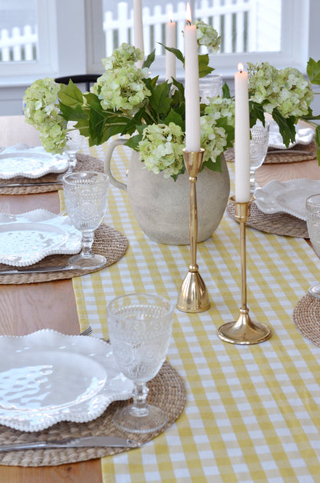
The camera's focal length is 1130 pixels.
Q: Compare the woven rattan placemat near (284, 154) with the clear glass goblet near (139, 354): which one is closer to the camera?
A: clear glass goblet
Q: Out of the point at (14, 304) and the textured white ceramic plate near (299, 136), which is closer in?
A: point at (14, 304)
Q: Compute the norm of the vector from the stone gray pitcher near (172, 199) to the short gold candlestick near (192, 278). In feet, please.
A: 0.7
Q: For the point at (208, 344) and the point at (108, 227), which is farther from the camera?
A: point at (108, 227)
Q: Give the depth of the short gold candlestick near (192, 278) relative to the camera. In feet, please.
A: 5.8
